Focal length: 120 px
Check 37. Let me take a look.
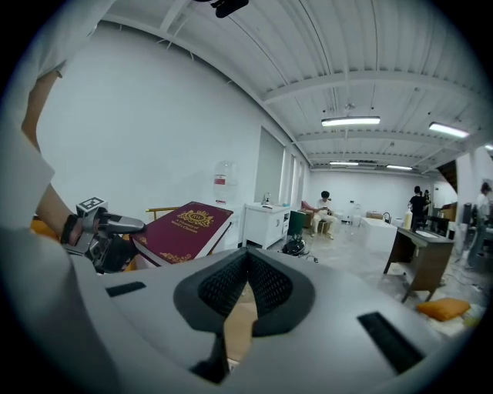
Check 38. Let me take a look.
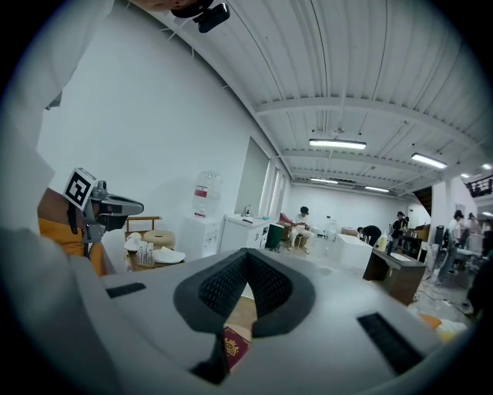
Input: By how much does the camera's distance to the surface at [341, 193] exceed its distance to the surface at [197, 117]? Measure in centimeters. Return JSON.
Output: {"value_cm": 325}
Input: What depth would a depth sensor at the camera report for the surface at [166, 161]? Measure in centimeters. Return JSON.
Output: {"value_cm": 103}
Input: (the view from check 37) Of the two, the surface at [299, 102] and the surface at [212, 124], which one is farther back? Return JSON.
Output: {"value": "surface at [299, 102]"}
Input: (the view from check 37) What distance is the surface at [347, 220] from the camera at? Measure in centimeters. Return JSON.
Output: {"value_cm": 426}
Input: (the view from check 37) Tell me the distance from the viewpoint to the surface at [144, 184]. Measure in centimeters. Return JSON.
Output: {"value_cm": 90}
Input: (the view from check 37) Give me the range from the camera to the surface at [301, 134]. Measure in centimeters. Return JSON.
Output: {"value_cm": 341}
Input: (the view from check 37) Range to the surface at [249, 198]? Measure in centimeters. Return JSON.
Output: {"value_cm": 212}
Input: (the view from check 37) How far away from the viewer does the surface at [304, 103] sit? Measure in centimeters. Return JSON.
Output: {"value_cm": 200}
